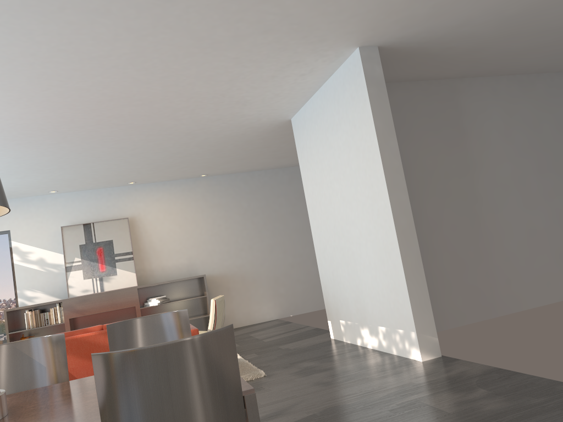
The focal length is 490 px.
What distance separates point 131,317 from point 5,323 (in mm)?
2001

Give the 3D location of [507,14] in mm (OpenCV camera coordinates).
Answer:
(2218, -1891, 4780)

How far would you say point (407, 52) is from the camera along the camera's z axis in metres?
5.31

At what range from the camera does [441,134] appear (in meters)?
6.32

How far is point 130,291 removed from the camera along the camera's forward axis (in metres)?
8.71

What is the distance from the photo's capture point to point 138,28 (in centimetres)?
384

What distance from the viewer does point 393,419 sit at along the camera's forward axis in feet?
10.6

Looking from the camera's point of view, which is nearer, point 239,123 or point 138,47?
point 138,47

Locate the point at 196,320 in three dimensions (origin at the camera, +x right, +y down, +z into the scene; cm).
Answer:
(-166, 221, 946)

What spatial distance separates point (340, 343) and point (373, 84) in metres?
3.26

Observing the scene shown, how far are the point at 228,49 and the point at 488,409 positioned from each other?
3.56 meters

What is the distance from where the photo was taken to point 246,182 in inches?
408

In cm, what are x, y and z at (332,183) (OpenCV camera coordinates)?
(63, -28, 597)

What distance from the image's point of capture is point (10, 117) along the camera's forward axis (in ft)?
17.0

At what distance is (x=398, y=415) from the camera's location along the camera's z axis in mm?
3291

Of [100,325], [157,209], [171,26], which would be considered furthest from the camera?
[157,209]

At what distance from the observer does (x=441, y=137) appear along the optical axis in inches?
248

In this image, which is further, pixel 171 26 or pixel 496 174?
pixel 496 174

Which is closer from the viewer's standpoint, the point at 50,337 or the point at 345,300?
the point at 50,337

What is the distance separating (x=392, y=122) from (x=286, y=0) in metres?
1.71

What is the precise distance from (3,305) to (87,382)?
747 cm

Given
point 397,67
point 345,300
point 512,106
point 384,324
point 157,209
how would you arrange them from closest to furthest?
point 384,324 → point 397,67 → point 345,300 → point 512,106 → point 157,209

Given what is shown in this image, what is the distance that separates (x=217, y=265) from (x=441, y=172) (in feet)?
17.2
